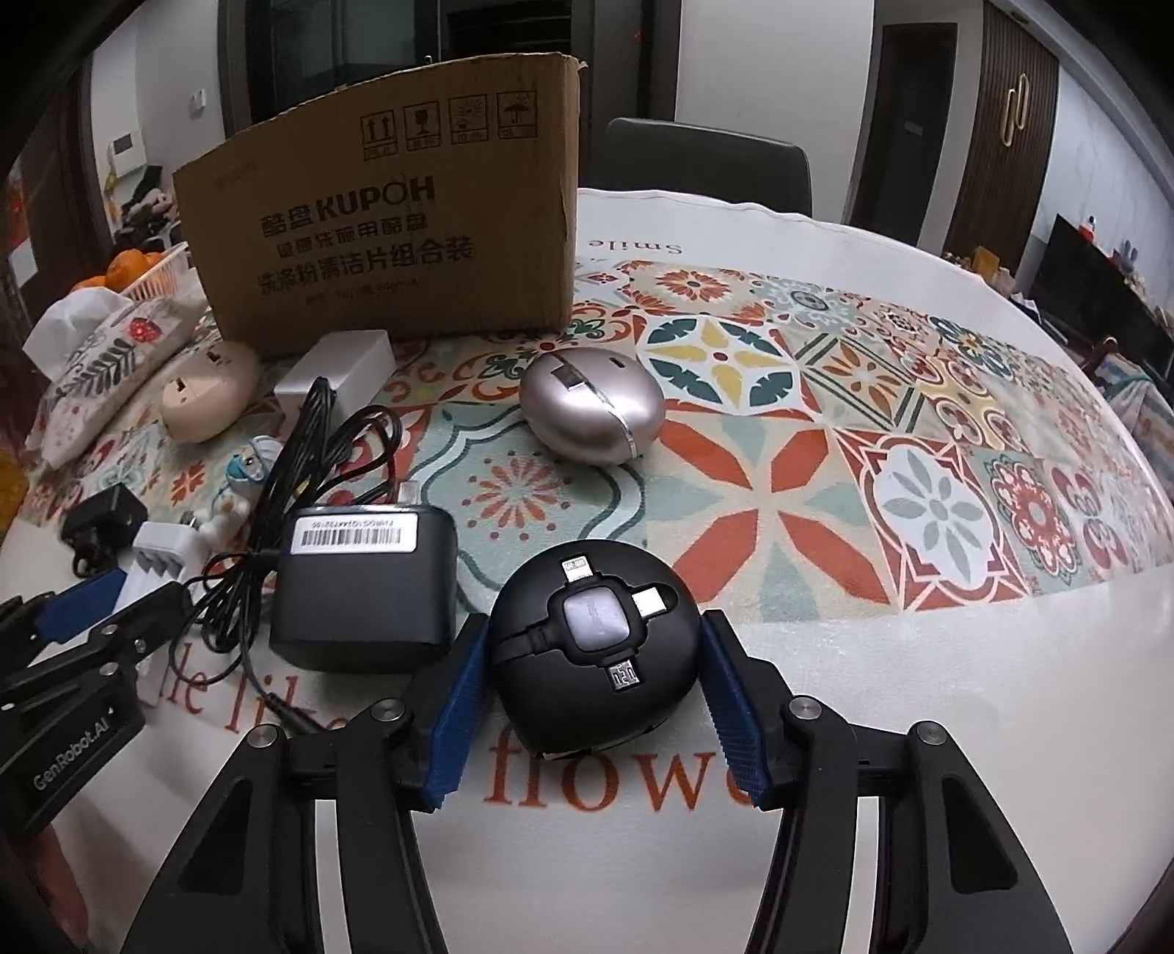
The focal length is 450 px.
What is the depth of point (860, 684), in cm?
11.3
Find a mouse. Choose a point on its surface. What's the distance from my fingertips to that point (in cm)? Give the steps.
Where the fingertips would meet: pixel (597, 630), depth ≈ 12.9 cm
Mouse: pixel (593, 405), depth ≈ 14.9 cm
Forward = object depth - fingertip depth = 14.9 - 12.9 = 2.0 cm
Right of the fingertips ≈ -0.1 cm
Down from the fingertips ≈ -7.0 cm
Distance = √(forward² + right² + down²) = √(2.0² + (-0.1)² + (-7.0)²) = 7.3 cm
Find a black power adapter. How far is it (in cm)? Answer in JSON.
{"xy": [365, 597], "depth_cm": 9.9}
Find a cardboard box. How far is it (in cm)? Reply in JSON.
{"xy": [409, 203], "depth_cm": 16.3}
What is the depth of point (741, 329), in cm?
24.1
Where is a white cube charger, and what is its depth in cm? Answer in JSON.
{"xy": [356, 362], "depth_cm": 17.7}
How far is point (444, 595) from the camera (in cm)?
10.6
